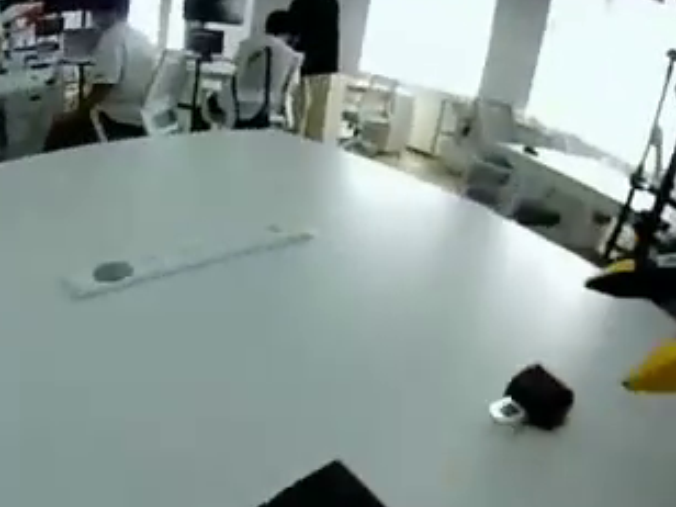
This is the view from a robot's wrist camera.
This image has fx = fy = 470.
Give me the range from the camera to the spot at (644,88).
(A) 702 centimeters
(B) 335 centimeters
B
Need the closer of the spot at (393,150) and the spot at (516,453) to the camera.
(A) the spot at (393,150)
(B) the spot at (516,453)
B
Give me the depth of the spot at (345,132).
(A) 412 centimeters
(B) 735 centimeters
A
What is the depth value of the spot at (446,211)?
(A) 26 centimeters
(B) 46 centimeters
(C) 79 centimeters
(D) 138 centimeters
C
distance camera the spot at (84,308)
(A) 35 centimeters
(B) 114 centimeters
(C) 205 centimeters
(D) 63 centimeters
A
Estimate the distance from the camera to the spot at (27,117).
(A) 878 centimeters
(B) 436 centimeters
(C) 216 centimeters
C
